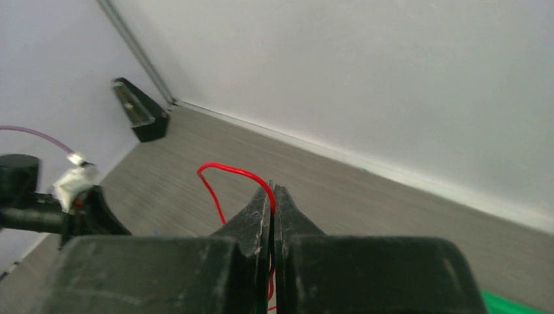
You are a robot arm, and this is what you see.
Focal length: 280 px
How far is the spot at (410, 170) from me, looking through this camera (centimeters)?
About 63.0 cm.
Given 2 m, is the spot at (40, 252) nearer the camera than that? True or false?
true
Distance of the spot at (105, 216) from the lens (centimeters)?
The camera is 51.6 cm from the spot at (105, 216).
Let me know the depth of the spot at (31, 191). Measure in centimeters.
44.9 cm.
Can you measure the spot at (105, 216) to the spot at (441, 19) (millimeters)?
Estimated: 628 mm.
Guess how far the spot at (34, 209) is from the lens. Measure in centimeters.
I'd estimate 44.4 cm.
